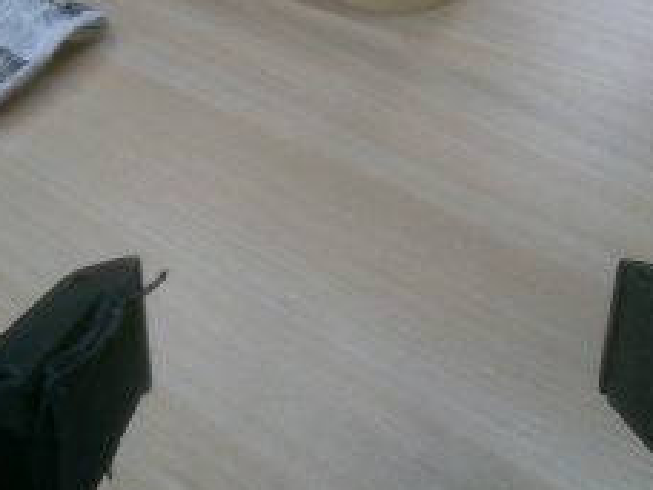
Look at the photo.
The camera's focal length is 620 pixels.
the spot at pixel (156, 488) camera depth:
126 millimetres.
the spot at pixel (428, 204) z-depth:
164 millimetres.
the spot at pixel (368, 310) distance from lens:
147 millimetres.
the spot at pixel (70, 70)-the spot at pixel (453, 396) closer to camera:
The spot at pixel (453, 396).
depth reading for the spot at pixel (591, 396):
131 millimetres.
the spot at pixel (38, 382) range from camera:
64 millimetres.
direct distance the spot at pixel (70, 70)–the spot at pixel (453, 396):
164 millimetres.
